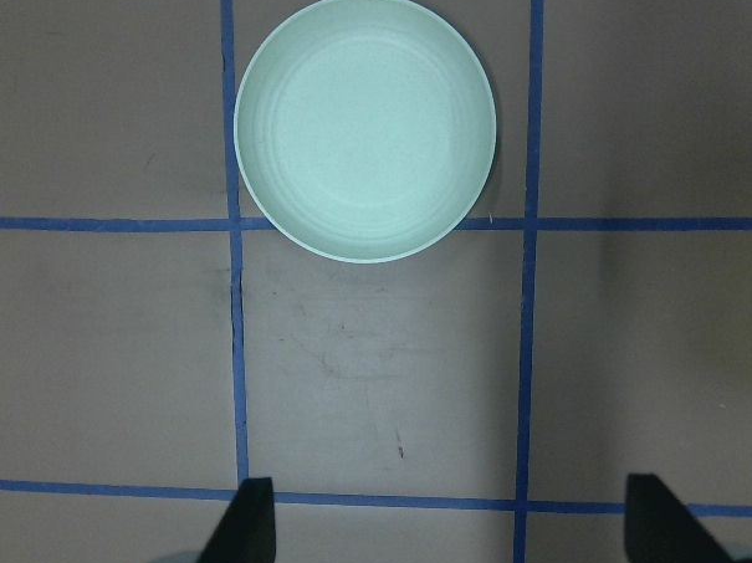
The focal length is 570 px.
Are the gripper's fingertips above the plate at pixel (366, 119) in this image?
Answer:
No.
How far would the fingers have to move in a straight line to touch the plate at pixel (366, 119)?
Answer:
The fingertips are 35.1 cm from the plate at pixel (366, 119).
